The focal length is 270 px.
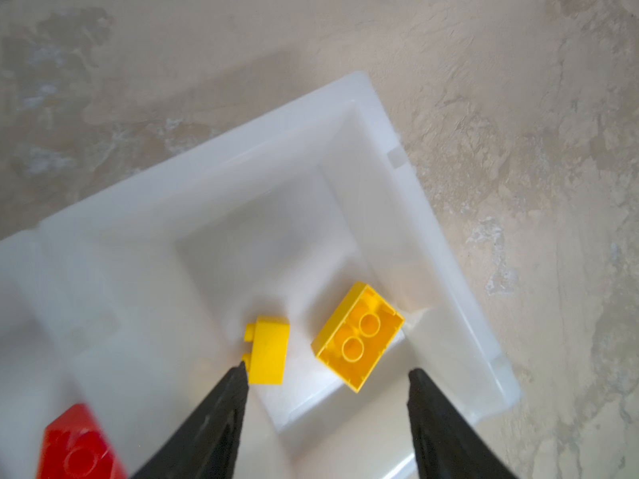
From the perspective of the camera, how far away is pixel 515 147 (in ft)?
0.641

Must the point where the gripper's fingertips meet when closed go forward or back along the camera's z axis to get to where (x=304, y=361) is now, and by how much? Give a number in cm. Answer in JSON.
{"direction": "forward", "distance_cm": 7.0}

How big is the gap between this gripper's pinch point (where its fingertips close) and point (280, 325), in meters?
0.060

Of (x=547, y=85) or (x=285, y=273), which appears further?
(x=547, y=85)

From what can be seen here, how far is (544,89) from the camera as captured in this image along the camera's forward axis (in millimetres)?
200

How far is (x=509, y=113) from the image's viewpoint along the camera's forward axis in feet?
0.640

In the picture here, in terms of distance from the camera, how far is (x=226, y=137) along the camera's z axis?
0.087 metres

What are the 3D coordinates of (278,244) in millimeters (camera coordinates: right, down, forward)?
(-24, 3, 163)

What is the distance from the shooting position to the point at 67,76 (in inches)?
6.00

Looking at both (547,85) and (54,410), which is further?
(547,85)

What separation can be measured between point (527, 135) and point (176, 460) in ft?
0.863

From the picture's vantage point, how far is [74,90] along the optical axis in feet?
0.501

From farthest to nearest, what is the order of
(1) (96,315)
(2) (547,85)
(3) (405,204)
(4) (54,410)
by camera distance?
(2) (547,85), (4) (54,410), (3) (405,204), (1) (96,315)

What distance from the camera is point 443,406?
7.3 cm

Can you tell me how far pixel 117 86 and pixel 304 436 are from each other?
21.9cm

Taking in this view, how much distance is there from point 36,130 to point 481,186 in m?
0.275

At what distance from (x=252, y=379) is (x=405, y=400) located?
96mm

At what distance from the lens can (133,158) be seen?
157mm

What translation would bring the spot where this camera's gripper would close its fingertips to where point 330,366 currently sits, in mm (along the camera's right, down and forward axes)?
(3, 17, 54)

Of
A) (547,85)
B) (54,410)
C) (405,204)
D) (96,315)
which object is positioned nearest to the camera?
(96,315)

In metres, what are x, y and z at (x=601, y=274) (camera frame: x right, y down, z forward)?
(0.226, 0.026, 0.206)

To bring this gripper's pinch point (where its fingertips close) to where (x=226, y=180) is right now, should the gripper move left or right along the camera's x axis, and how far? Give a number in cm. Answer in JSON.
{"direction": "left", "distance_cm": 3.9}

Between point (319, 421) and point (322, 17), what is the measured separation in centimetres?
24.0

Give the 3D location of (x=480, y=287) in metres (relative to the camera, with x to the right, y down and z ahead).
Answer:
(0.116, 0.032, 0.189)

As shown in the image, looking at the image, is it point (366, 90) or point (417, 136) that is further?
point (417, 136)

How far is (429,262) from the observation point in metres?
0.115

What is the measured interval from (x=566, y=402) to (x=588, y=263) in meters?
0.101
